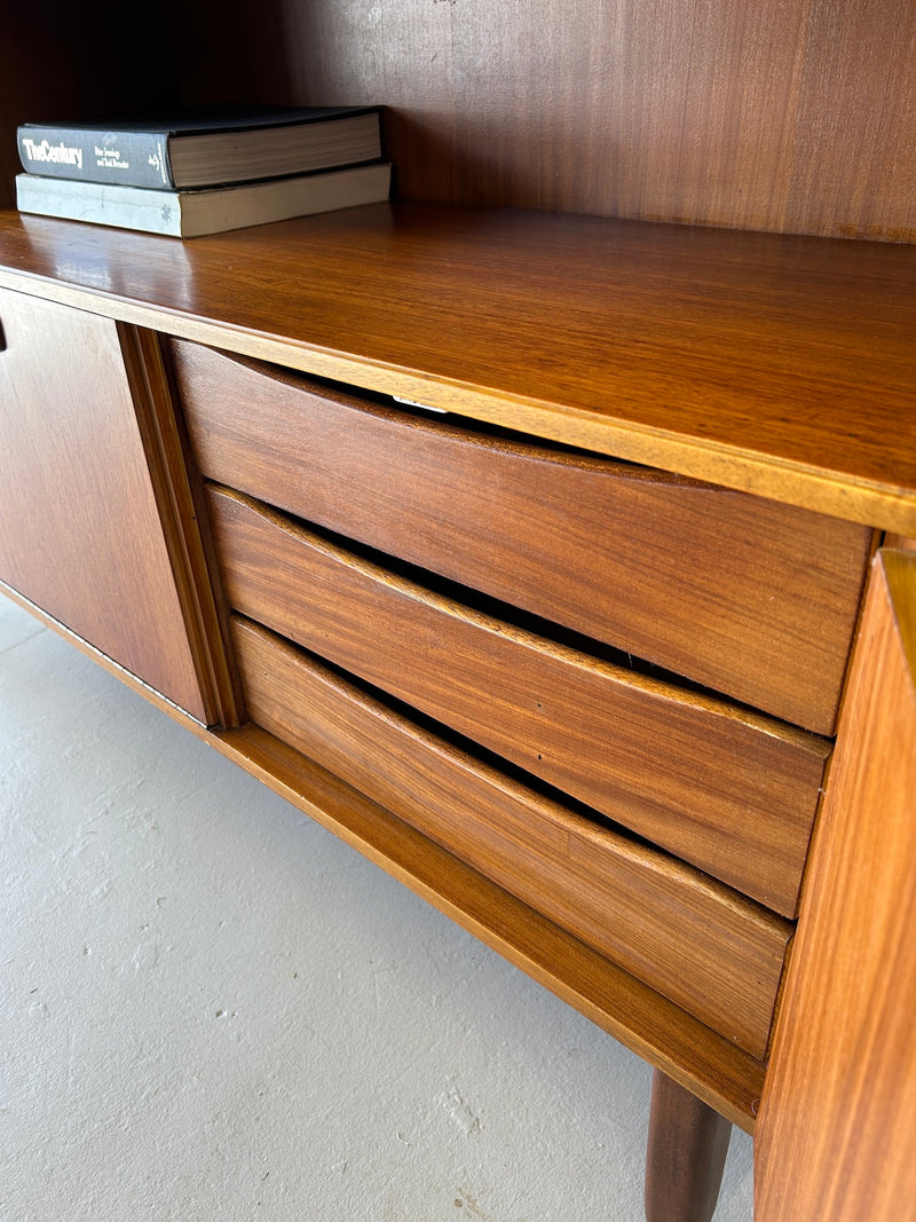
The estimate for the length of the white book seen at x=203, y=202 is 11.4 in.
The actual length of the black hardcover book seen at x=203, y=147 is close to 10.9 in.
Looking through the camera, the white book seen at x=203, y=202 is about 39.7 in away.
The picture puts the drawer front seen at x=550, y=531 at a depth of 29.3 in.
